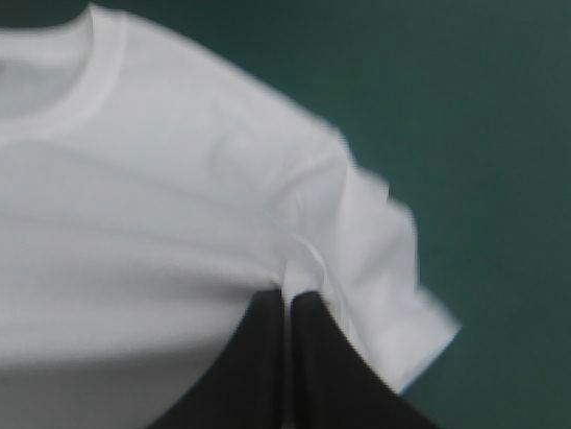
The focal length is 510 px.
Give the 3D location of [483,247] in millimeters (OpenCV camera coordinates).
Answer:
(128, 21, 338)

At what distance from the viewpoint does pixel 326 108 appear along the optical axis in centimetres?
37.7

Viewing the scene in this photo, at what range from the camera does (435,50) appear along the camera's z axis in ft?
1.271

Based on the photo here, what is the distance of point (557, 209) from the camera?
1.128 ft

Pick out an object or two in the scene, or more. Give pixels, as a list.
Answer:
- T-shirt [102,196]

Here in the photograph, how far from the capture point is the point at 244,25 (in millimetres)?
404

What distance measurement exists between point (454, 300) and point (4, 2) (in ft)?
1.390

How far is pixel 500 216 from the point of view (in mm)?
344

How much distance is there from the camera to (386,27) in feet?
1.301

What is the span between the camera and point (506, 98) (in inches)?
14.62

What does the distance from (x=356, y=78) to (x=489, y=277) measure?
0.168 metres

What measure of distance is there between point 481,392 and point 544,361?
42mm

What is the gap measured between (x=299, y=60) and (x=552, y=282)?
0.763 ft

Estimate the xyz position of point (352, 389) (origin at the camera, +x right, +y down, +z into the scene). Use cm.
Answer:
(1.0, 2.6, 8.0)

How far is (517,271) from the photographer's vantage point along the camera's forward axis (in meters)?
0.332
